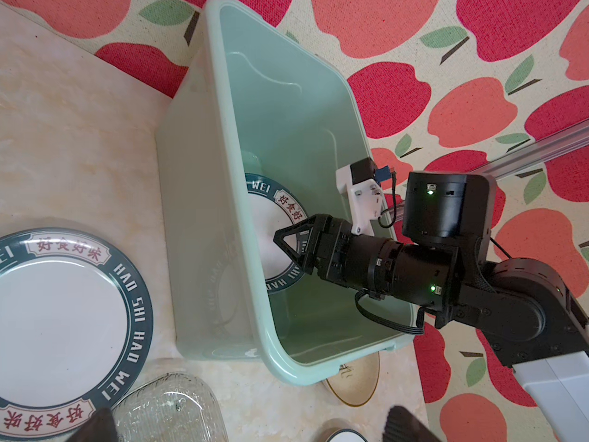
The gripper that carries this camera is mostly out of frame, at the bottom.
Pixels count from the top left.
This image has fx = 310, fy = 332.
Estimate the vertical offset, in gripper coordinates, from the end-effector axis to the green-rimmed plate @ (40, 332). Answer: Down: 0.116 m.
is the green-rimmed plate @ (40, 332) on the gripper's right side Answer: No.
